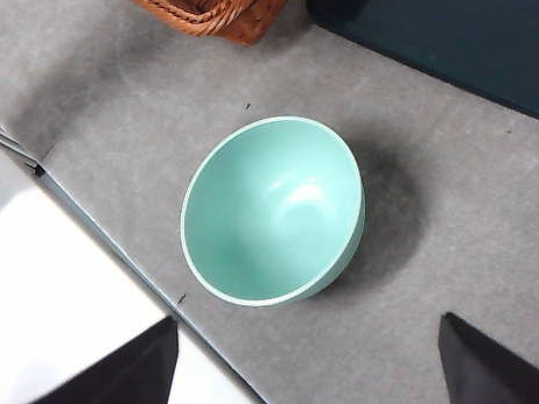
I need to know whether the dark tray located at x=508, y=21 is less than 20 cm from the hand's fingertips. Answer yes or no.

No.

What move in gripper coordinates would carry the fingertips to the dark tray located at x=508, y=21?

13.3 cm right; 5.9 cm up; 26.8 cm forward.

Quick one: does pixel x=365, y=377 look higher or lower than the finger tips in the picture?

Lower.

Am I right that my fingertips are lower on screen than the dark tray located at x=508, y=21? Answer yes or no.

Yes.

